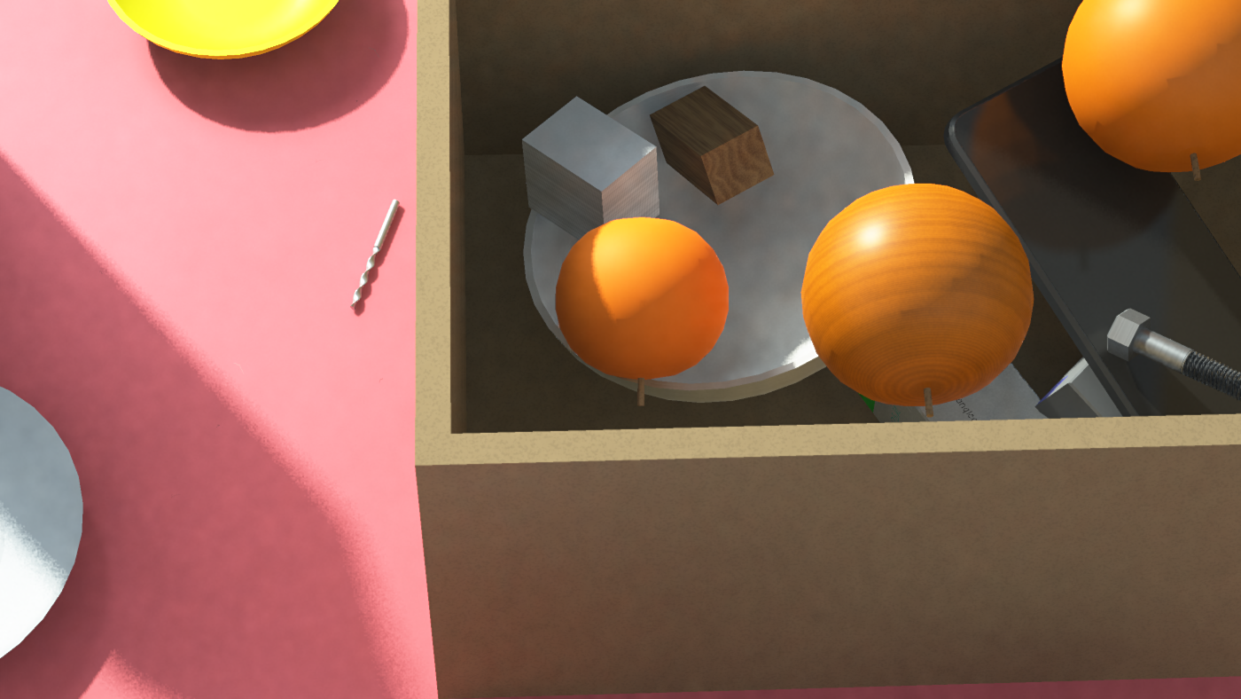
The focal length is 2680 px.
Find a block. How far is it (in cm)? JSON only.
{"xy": [589, 170], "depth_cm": 99.6}
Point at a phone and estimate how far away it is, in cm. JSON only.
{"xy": [1104, 242], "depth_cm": 100.7}
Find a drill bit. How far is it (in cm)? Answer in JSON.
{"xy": [376, 250], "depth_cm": 109.5}
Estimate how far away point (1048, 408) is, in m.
1.007
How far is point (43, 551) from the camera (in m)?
1.005
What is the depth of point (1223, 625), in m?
0.963
